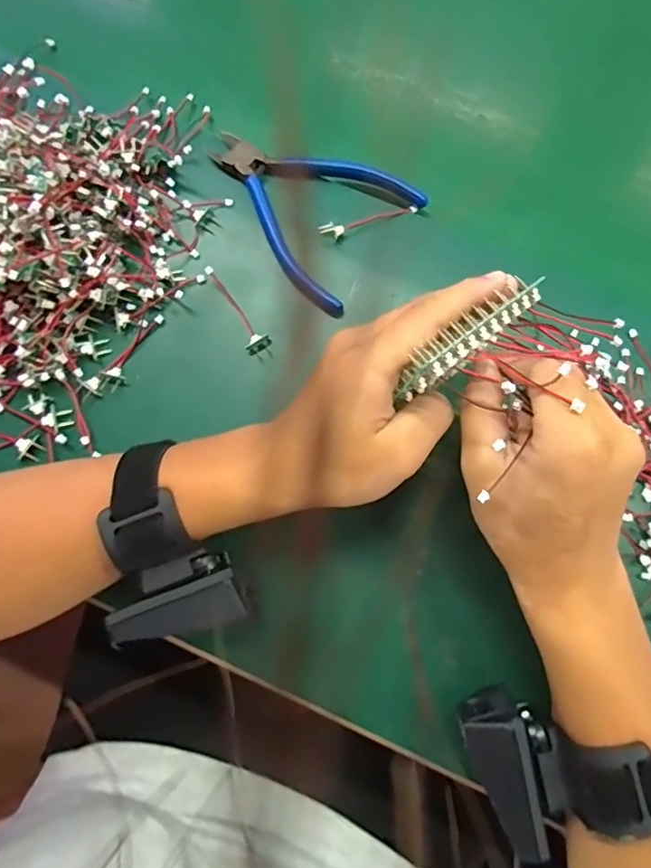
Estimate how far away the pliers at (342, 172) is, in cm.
36.7
